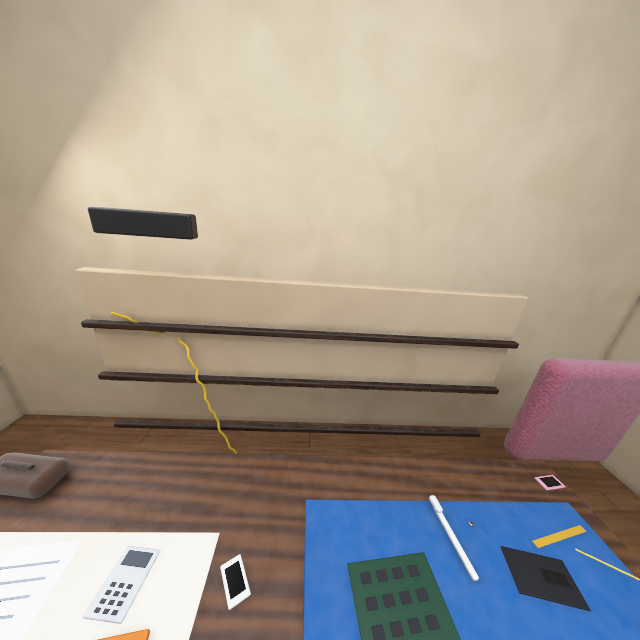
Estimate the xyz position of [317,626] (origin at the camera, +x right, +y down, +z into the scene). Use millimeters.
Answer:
(-6, 680, 552)

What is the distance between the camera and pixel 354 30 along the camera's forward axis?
1147mm

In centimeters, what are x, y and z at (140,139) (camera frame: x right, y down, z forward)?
(-92.2, -92.7, 127.7)

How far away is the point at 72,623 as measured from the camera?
53.4 cm

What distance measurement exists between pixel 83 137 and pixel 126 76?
0.37 m

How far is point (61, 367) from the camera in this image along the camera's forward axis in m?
1.77

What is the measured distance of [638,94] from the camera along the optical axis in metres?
1.28

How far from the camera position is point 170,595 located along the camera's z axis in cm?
58.2

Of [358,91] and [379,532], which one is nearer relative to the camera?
[379,532]

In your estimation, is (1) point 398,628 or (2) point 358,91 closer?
(1) point 398,628

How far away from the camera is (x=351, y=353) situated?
1203 mm

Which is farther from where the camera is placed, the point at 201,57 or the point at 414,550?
the point at 201,57

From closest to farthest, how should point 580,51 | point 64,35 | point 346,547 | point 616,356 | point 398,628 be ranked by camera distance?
point 398,628, point 346,547, point 64,35, point 580,51, point 616,356

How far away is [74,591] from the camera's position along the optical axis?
0.58m

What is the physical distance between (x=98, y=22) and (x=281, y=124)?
87.0 centimetres

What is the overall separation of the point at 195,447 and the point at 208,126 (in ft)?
6.48

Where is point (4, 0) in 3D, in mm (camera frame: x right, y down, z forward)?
(-1360, -1378, 1073)

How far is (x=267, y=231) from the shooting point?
146.9cm

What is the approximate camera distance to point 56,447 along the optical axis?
5.520ft

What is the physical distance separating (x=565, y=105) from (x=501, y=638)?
2.14 meters

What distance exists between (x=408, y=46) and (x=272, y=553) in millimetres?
2060

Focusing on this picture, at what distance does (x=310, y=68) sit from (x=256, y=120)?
1.131 feet

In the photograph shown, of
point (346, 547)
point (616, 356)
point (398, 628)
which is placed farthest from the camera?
point (616, 356)
